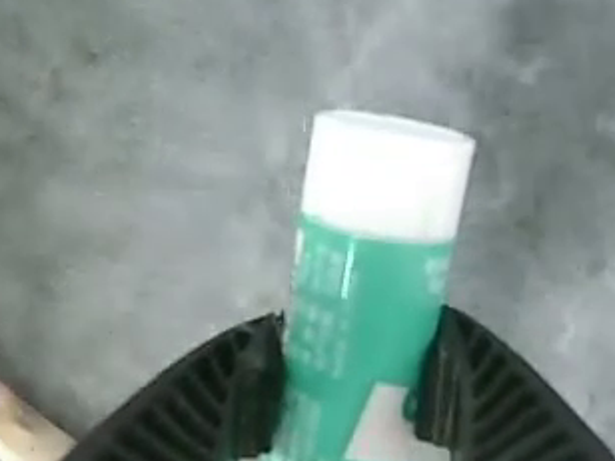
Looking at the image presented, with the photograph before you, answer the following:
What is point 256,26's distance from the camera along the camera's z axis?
15.5 cm

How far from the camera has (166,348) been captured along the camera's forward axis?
171 millimetres

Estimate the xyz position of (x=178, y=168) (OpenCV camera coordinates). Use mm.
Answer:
(-23, -11, 163)

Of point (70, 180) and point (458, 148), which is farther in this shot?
point (70, 180)

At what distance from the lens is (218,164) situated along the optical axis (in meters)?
0.161

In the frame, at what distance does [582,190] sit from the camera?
6.06 inches

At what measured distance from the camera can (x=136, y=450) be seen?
102 mm

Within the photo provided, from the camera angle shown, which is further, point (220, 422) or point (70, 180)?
point (70, 180)

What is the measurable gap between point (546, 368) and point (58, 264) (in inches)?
3.56

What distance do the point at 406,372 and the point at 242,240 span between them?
5.2 cm

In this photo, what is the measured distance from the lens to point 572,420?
104 mm

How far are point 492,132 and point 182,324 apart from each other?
0.217ft

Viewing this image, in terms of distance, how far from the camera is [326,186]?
0.116m

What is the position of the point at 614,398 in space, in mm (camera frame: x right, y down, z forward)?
(56, 31, 162)

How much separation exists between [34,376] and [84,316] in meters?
0.016

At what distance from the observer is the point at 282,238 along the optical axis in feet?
0.534

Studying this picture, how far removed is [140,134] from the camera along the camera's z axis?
16.2 centimetres

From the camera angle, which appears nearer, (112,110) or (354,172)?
(354,172)

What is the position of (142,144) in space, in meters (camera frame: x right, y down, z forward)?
(-0.029, -0.015, 0.162)

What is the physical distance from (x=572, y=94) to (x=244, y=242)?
6.4cm

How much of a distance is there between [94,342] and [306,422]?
6.3 centimetres
